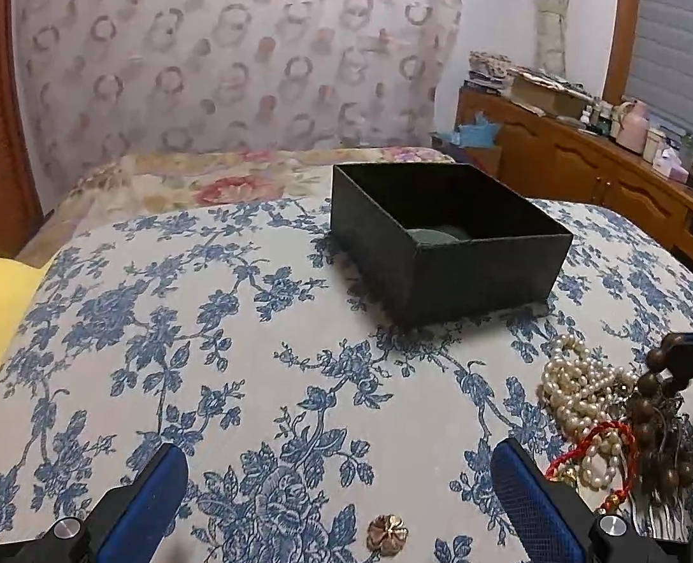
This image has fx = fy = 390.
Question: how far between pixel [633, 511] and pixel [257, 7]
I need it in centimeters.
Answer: 214.1

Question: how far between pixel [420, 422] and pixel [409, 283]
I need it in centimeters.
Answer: 7.3

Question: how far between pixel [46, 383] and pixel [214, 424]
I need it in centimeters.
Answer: 11.1

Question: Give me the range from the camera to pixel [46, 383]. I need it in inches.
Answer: 6.6

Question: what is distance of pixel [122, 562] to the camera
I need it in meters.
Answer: 0.057

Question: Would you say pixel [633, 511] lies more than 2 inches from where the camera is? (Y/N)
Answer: Y

